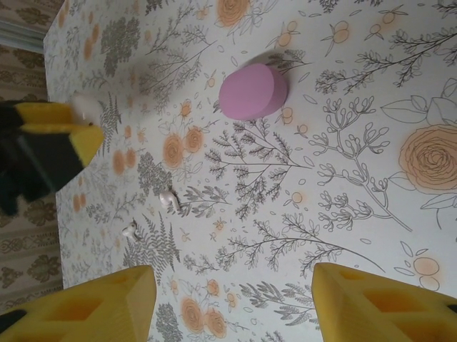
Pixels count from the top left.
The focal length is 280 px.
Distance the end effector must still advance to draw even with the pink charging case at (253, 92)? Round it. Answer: about 16 centimetres
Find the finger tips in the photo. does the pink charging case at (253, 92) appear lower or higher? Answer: higher
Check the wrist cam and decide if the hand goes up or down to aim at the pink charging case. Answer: up
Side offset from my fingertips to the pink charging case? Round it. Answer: 2 centimetres right
